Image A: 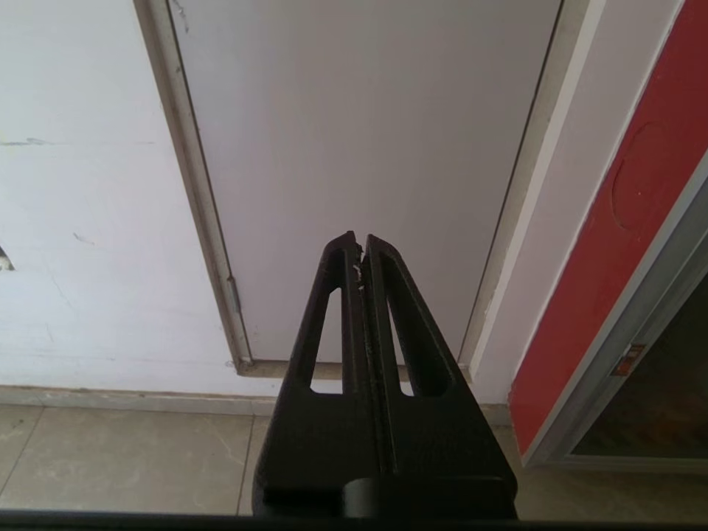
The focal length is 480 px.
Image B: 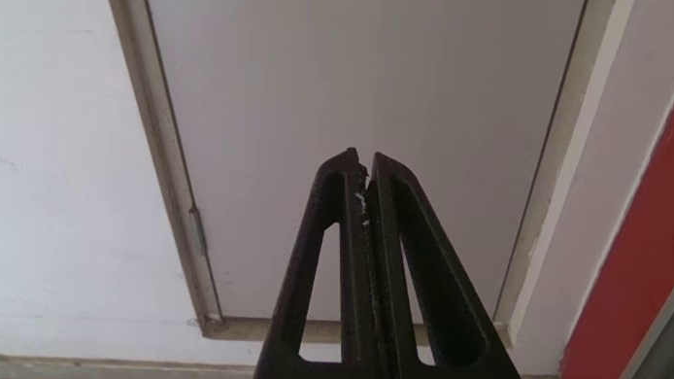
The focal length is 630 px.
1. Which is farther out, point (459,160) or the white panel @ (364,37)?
point (459,160)
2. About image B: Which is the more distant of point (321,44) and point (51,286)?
point (51,286)
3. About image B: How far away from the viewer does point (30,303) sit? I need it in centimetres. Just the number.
113.5
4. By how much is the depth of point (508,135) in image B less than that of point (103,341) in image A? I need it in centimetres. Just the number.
23.3
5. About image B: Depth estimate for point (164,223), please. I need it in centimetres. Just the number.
97.2
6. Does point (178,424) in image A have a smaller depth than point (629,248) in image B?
no
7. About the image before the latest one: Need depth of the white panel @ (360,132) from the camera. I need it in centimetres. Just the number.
75.5
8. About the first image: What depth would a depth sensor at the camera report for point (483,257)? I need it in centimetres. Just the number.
93.5
